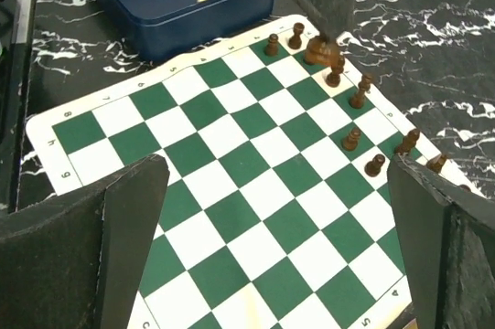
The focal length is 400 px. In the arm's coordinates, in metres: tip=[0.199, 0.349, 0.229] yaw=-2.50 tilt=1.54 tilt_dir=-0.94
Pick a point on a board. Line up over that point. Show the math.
Board: pixel (274, 256)
Where the gripper would land: (240, 300)
Offset right in the picture ≈ 0.026 m
Offset up in the picture ≈ 0.035 m
Picture right, in the arm's axes = (cos(yaw), sin(yaw)) = (cos(-2.50), sin(-2.50)) = (-0.801, -0.598)
Picture up, in the arm's axes = (-sin(yaw), cos(yaw)) = (0.598, -0.801)
Move = offset right · picture right + offset up · picture up = 0.026 · (-0.801, -0.598) + 0.035 · (0.598, -0.801) = (0.000, -0.044) m
Target = tip + move = (0.199, 0.349) + (0.000, -0.044) = (0.199, 0.305) m
Distance to move = √(0.000² + (-0.044)²) = 0.044 m
Lined up before moving (within 0.02 m)? 0.044 ≥ 0.02, so no
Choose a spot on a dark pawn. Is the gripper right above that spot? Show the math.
Dark pawn: pixel (272, 47)
Where the gripper would land: (240, 300)
Offset right in the picture ≈ 0.017 m
Offset up in the picture ≈ 0.268 m
Picture right, in the arm's axes = (cos(yaw), sin(yaw)) = (cos(-2.50), sin(-2.50)) = (-0.801, -0.598)
Picture up, in the arm's axes = (-sin(yaw), cos(yaw)) = (0.598, -0.801)
Move = offset right · picture right + offset up · picture up = 0.017 · (-0.801, -0.598) + 0.268 · (0.598, -0.801) = (0.147, -0.225) m
Target = tip + move = (0.199, 0.349) + (0.147, -0.225) = (0.346, 0.124) m
Distance to move = √(0.147² + (-0.225)²) = 0.269 m
Lined up (within 0.02 m)? 0.269 ≥ 0.02, so no
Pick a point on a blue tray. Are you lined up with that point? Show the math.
Blue tray: pixel (145, 0)
Where the gripper would land: (240, 300)
Offset right in the picture ≈ -0.140 m
Offset up in the picture ≈ 0.337 m
Picture right, in the arm's axes = (cos(yaw), sin(yaw)) = (cos(-2.50), sin(-2.50)) = (-0.801, -0.598)
Picture up, in the arm's axes = (-sin(yaw), cos(yaw)) = (0.598, -0.801)
Move = offset right · picture right + offset up · picture up = -0.140 · (-0.801, -0.598) + 0.337 · (0.598, -0.801) = (0.314, -0.186) m
Target = tip + move = (0.199, 0.349) + (0.314, -0.186) = (0.513, 0.163) m
Distance to move = √(0.314² + (-0.186)²) = 0.365 m
Lined up (within 0.02 m)? 0.365 ≥ 0.02, so no
